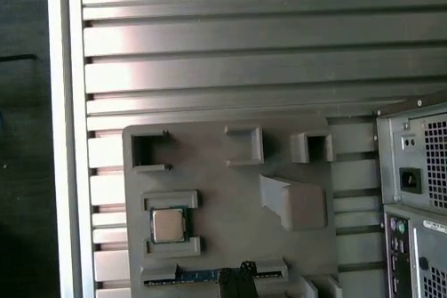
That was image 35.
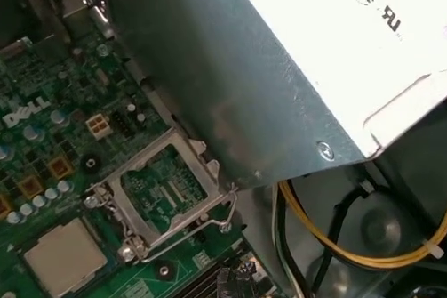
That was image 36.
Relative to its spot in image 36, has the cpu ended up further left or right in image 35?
Right.
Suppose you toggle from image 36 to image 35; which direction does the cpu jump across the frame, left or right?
Right.
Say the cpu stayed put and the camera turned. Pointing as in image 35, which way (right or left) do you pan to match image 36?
Right.
